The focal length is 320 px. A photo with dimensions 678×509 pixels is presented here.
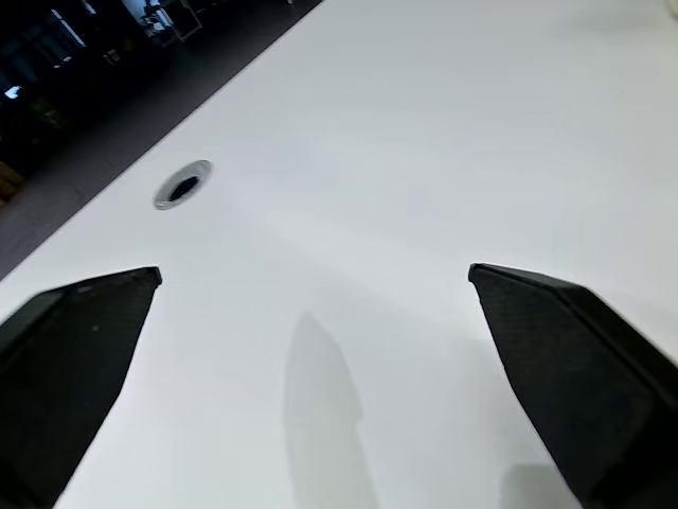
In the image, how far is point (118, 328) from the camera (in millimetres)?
80

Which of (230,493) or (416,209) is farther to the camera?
(416,209)

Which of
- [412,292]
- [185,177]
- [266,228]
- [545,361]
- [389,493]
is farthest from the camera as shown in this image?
[185,177]

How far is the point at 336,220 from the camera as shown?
19.4 cm

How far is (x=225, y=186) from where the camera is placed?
10.90 inches

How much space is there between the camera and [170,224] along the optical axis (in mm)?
274

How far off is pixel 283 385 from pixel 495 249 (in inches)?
4.29

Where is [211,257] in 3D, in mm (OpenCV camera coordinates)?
(-87, -8, 220)

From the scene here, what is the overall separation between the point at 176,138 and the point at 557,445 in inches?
17.27

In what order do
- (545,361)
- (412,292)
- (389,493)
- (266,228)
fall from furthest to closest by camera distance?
(266,228) > (412,292) > (389,493) > (545,361)

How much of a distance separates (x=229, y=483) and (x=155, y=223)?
0.235 metres

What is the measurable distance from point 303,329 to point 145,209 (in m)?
0.244

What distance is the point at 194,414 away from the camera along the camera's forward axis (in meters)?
0.150

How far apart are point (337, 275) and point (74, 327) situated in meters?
0.114

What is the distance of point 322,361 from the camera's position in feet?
0.457

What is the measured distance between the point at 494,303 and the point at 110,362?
0.098m

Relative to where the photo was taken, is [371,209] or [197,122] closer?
[371,209]

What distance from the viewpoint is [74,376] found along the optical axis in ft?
0.211

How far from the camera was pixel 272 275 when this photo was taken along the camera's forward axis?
18.6 centimetres

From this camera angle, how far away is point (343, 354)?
0.137m

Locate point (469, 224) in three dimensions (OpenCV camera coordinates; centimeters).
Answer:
(6.2, -2.1, 15.1)

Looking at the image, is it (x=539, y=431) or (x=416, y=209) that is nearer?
(x=539, y=431)

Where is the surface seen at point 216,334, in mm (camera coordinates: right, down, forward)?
(-66, 36, 175)
